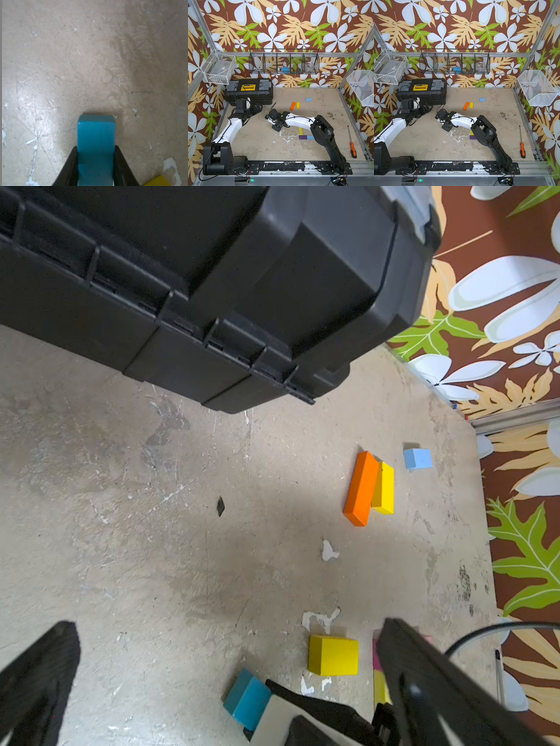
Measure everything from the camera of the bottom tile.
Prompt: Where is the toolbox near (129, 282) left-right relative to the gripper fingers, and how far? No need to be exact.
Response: Left: 46 mm.

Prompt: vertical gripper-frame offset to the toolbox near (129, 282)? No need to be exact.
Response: Up: 91 mm.

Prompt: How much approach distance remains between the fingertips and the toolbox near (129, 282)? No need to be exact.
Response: 94 mm.

